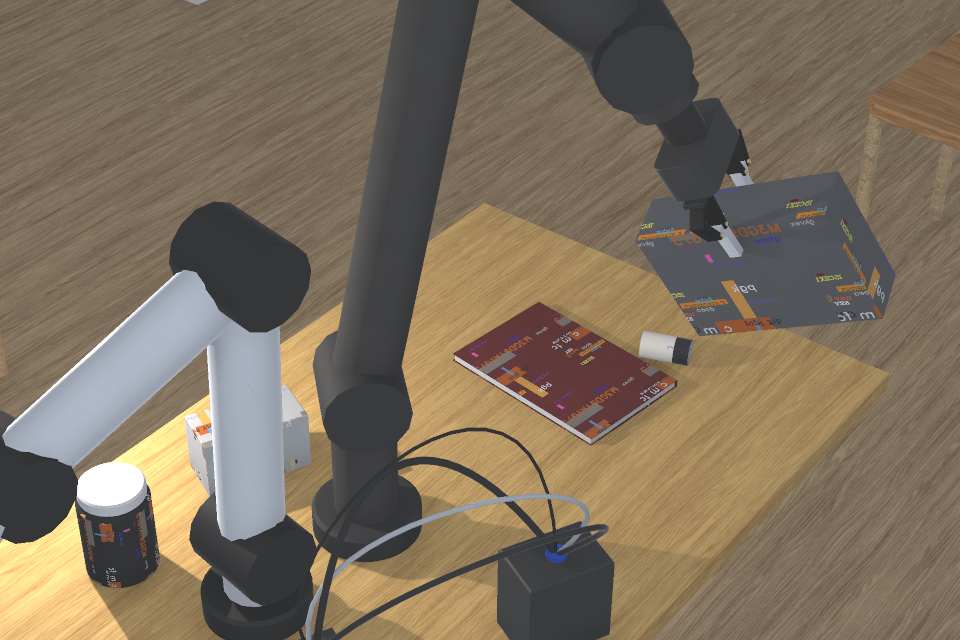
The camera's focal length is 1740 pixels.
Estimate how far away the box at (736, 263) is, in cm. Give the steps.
Actual size ≈ 22.7 cm
Edge pixels: (658, 275), (877, 242)
Size in pixels = √((877 - 658)² + (275 - 242)²) = 221 px
Distance from the camera = focal length · actual size / size in pixels = 1740 · 22.7 / 221 = 178.7 cm
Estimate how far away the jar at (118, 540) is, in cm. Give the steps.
Actual size ≈ 13.1 cm
Edge pixels: (107, 463), (125, 586)
Size in pixels = √((125 - 107)² + (586 - 463)²) = 124 px
Distance from the camera = focal length · actual size / size in pixels = 1740 · 13.1 / 124 = 183.8 cm
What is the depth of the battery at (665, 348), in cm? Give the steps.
Actual size ≈ 6.4 cm
Edge pixels: (640, 343), (691, 353)
Size in pixels = √((691 - 640)² + (353 - 343)²) = 52 px
Distance from the camera = focal length · actual size / size in pixels = 1740 · 6.4 / 52 = 214.2 cm
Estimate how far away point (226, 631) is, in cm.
176.4
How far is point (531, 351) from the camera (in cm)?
215.5
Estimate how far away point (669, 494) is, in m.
1.962
